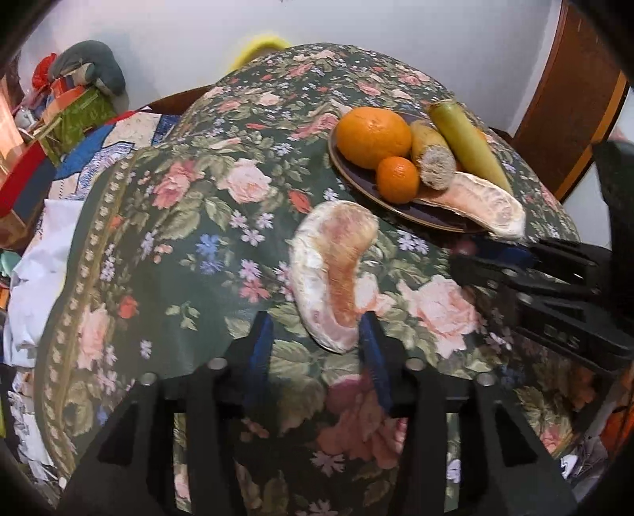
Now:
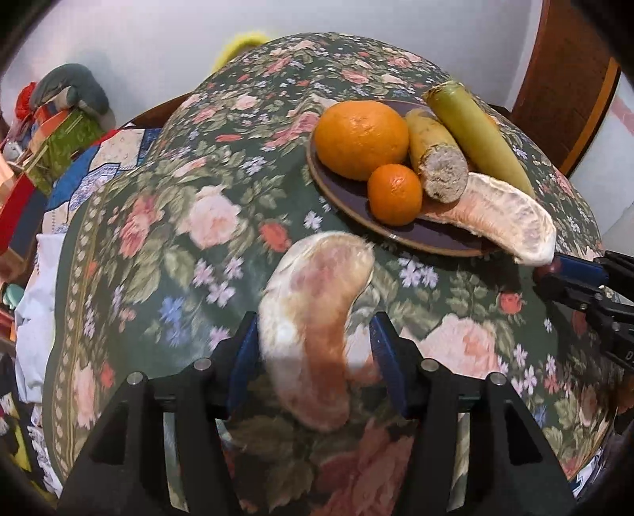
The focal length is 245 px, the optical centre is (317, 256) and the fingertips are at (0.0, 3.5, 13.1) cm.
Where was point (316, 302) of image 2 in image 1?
[335, 246]
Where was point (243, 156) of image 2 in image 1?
[272, 142]
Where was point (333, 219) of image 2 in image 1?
[347, 195]
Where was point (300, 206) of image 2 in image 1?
[321, 183]
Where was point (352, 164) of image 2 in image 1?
[365, 154]
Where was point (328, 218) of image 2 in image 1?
[343, 194]
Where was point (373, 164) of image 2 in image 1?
[382, 155]
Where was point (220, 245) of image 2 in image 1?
[253, 203]
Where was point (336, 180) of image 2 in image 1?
[350, 167]
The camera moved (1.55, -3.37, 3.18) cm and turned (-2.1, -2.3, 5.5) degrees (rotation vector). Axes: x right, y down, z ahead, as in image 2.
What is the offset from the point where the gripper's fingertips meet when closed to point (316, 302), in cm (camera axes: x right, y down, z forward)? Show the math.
Match in image 1: (335, 246)
Lens distortion: small
Corrected for the turn = (335, 246) rotated by (2.1, 2.3, -5.5) degrees = (343, 235)
Parallax in y = 235 − 302 = -67 px
Pixels from centre = 235 − 256 = -21 px
Depth = (focal length × move down − pixels from centre × move ahead) ÷ parallax = (245 × (-3.37) − (-21) × 3.18) ÷ (-67) = (-825.65 − (-66.78)) ÷ (-67) = -758.87 ÷ (-67) = 11.3 cm
Right of the camera = (x − centre x) × depth ÷ focal length = (316 − 317) × 11.3 ÷ 245 = 0.0 cm
Down from the camera = (y − centre y) × depth ÷ focal length = (302 − 256) × 11.3 ÷ 245 = 2.1 cm
From the fingertips = (right, down, depth) − fingertips = (0.0, 2.1, 11.3) − (0.0, 3.5, 13.1) = (0.0, -1.4, -1.8) cm
Would closing now pinch that exact spot? maybe
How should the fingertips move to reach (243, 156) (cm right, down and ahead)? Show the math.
Match in image 1: (272, 142)
Lens distortion: small
Corrected for the turn = (272, 142) rotated by (2.1, 2.3, -5.5) degrees = (270, 136)
Parallax in x = 270 − 243 = 27 px
Pixels from centre = 270 − 317 = -47 px
Depth = (focal length × move right − pixels from centre × move ahead) ÷ parallax = (245 × 1.55 − (-47) × 3.18) ÷ 27 = (379.75 − (-149.46)) ÷ 27 = 529.21 ÷ 27 = 19.6 cm
Right of the camera ≈ -6.5 cm
Down from the camera ≈ -8.7 cm
From the fingertips = (right, down, depth) − fingertips = (-6.5, -8.7, 19.6) − (0.0, 3.5, 13.1) = (-6.5, -12.2, 6.5) cm
Would closing now pinch that exact spot? no
